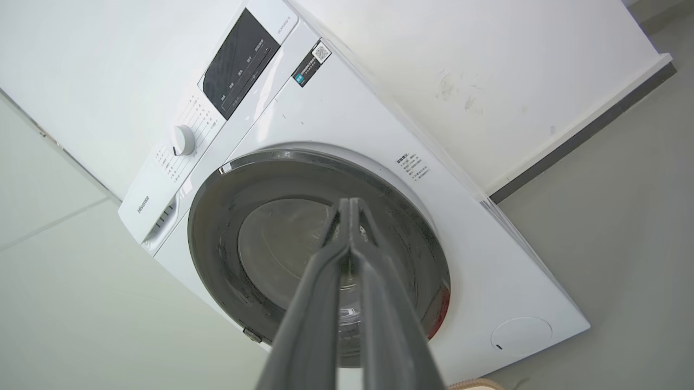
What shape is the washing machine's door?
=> round
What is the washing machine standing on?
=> a grey floor
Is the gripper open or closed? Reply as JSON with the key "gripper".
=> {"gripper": "closed"}
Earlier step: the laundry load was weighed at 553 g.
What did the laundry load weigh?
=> The laundry load weighed 553 g.
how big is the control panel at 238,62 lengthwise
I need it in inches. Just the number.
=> 5.8
